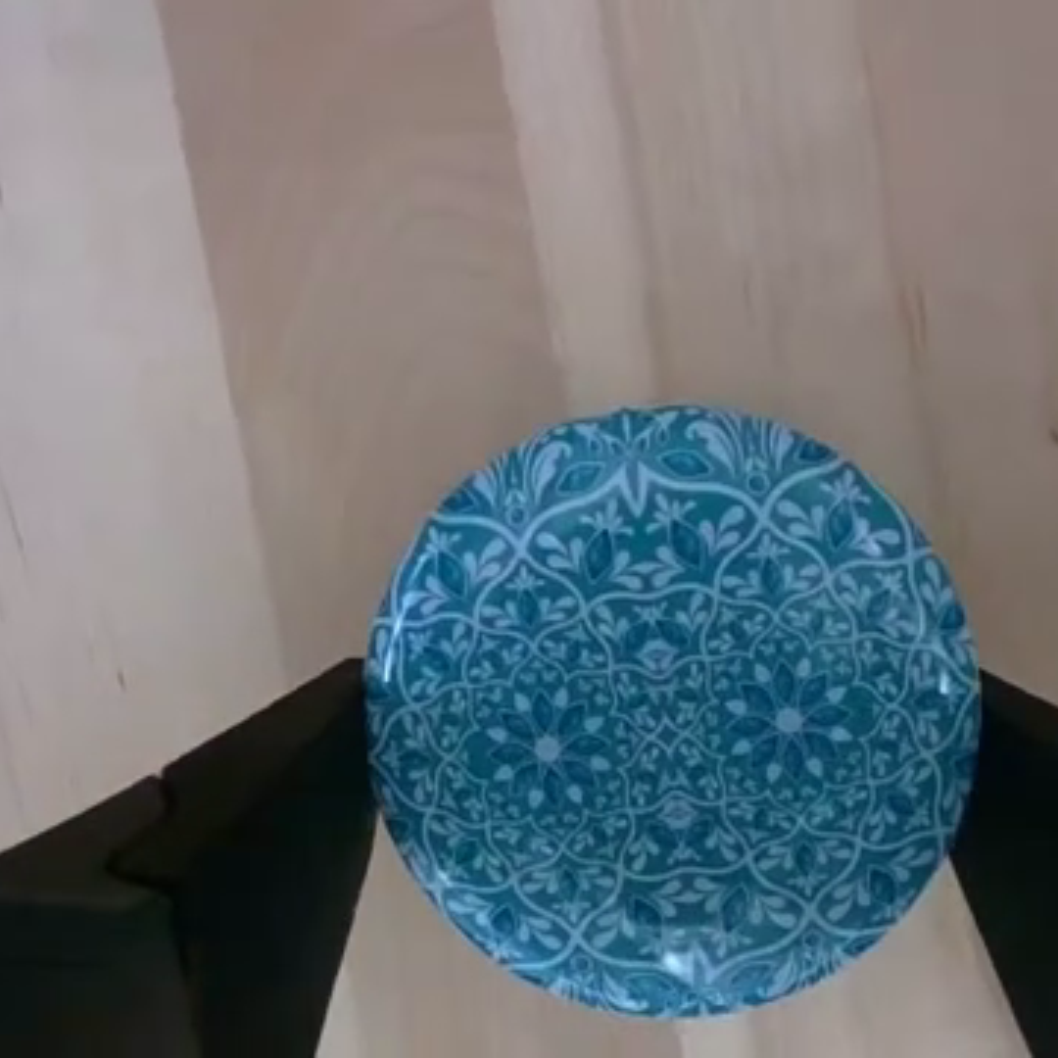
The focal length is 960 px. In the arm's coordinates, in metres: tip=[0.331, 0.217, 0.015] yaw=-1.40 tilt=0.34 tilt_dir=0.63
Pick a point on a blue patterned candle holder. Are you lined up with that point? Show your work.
Blue patterned candle holder: pixel (677, 671)
Spot straight below the gripper: (651, 704)
Error right in the image ≈ 0.003 m
Error up in the image ≈ 0.008 m
Image right, in the arm's axes = (cos(yaw), sin(yaw)) = (cos(-1.40), sin(-1.40)) = (0.170, -0.985)
Image up, in the arm's axes = (-sin(yaw), cos(yaw)) = (0.985, 0.170)
Move = error right × image right + error up × image up = 0.003 × (0.170, -0.985) + 0.008 × (0.985, 0.170) = (0.008, -0.002) m
Target = tip + move = (0.331, 0.217) + (0.008, -0.002) = (0.339, 0.215) m
Distance to move = √(0.008² + (-0.002)²) = 0.008 m
Lined up (within 0.02 m)? 0.008 < 0.02, so yes
